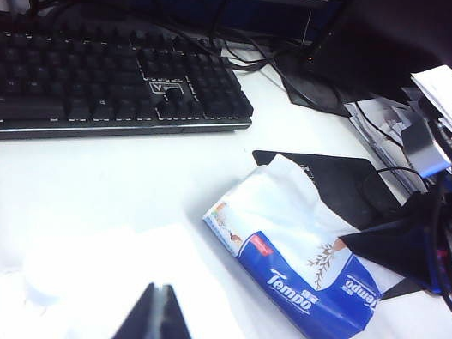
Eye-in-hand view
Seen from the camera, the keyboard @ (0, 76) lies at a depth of 0.344 m.
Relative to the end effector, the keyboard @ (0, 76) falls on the left.
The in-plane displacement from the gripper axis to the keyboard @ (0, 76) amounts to 0.167 m left and 0.043 m down.
